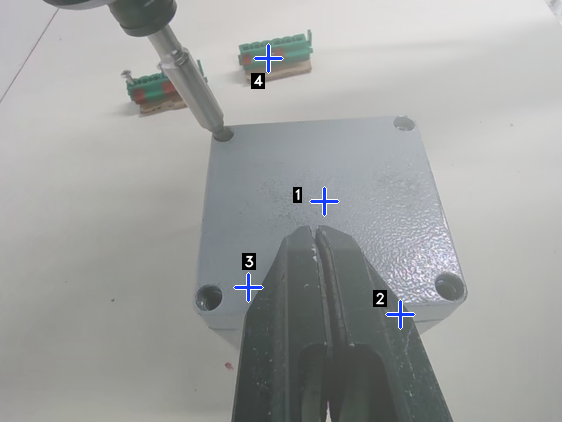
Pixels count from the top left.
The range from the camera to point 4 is 8.2 inches.
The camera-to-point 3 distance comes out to 3.7 inches.
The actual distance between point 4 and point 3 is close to 6.3 inches.
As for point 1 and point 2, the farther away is point 1.
